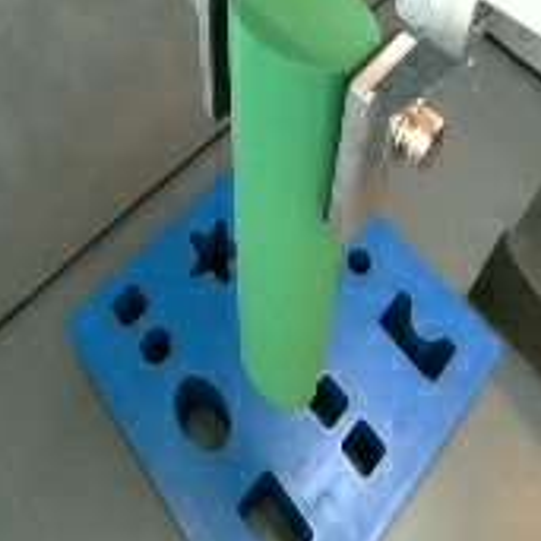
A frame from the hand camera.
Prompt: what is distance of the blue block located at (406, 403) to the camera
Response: Roughly 34.7 cm

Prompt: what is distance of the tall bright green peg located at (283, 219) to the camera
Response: Roughly 14.9 cm

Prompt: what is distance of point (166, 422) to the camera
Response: Roughly 33.5 cm

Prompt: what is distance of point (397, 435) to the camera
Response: Roughly 33.8 cm

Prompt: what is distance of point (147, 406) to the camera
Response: Roughly 33.9 cm

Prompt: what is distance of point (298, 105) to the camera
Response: Roughly 12.2 cm

